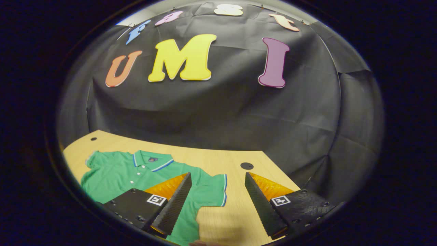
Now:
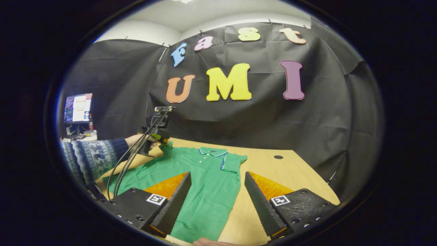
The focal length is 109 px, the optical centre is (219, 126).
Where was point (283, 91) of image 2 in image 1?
[259, 73]
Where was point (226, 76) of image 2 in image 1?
[180, 48]
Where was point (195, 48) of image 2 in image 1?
[157, 23]
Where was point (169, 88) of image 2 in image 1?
[111, 69]
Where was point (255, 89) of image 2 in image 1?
[218, 66]
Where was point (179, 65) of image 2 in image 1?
[131, 42]
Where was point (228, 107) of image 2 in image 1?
[176, 91]
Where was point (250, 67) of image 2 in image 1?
[217, 39]
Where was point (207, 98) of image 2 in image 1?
[149, 78]
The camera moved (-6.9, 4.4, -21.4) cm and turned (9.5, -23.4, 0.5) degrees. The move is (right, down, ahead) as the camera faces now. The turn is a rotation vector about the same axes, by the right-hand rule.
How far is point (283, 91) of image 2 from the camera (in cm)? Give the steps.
In image 1: (259, 73)
Lens distortion: too large to triangulate
Depth ≈ 55.3 cm
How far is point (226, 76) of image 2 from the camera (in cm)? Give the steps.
In image 1: (180, 48)
Lens distortion: too large to triangulate
Depth ≈ 71.4 cm
